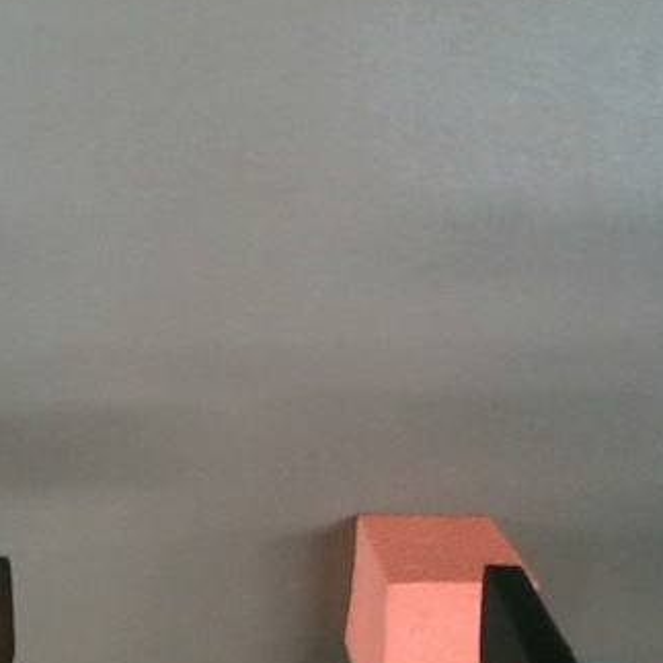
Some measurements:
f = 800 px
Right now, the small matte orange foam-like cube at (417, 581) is 0.147 m from the gripper tips.
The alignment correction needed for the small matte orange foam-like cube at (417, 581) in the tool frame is 0.055 m to the right and 0.050 m down.
